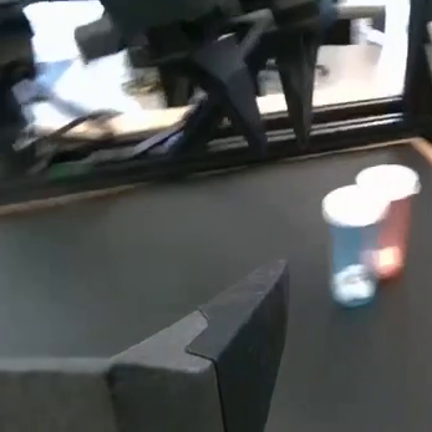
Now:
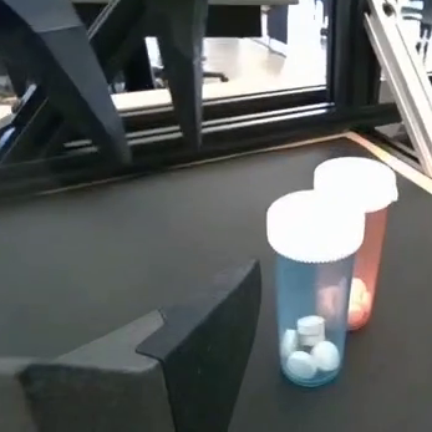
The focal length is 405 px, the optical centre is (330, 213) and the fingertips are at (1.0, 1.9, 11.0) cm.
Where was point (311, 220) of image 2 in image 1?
[352, 204]
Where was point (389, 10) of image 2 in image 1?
out of view
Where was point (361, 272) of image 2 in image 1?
[390, 242]
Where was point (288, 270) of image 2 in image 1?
[340, 235]
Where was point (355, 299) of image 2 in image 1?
[385, 260]
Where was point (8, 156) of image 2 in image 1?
[176, 149]
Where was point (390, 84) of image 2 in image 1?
out of view
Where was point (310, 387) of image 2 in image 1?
[353, 308]
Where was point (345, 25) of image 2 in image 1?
[411, 53]
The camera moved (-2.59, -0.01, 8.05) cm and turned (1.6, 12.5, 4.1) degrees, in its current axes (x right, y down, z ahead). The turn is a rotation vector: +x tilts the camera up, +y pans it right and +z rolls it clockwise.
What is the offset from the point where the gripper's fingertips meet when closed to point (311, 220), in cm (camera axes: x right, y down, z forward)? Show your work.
Match in image 1: (352, 204)
Lens distortion: small
Corrected for the turn = (352, 204) rotated by (-1.6, -12.5, -4.1) degrees = (263, 217)
Parallax in x = 263 - 311 = -48 px
Pixels from centre = 263 - 330 = -67 px
Depth = (focal length * move right - pixels from centre * move ahead) / parallax = (405 * (-2.59) - (-67) * 8.05) / (-48) = (-1048.95 - (-539.35)) / (-48) = -509.6 / (-48) = 10.6 cm
Right of the camera = (x - centre x) * depth / focal length = (311 - 330) * 10.6 / 405 = -0.5 cm
Down from the camera = (y - centre y) * depth / focal length = (220 - 213) * 10.6 / 405 = 0.2 cm
From the fingertips = (right, down, depth) - fingertips = (-0.5, 0.2, 10.6) - (1.0, 1.9, 11.0) = (-1.5, -1.7, -0.4) cm
Is that point where the fingertips would close? maybe
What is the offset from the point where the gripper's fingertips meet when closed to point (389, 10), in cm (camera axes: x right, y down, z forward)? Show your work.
Match in image 1: out of view, so can't triangulate
Estimated depth ≈ 28.3 cm
Right of the camera = (x - centre x) * depth / focal length = (389 - 330) * 28.3 / 405 = 4.1 cm
Down from the camera = (y - centre y) * depth / focal length = (10 - 213) * 28.3 / 405 = -14.2 cm
From the fingertips = (right, down, depth) - fingertips = (4.1, -14.2, 28.3) - (1.0, 1.9, 11.0) = (3.1, -16.1, 17.3) cm
Is that point where the fingertips would close? no
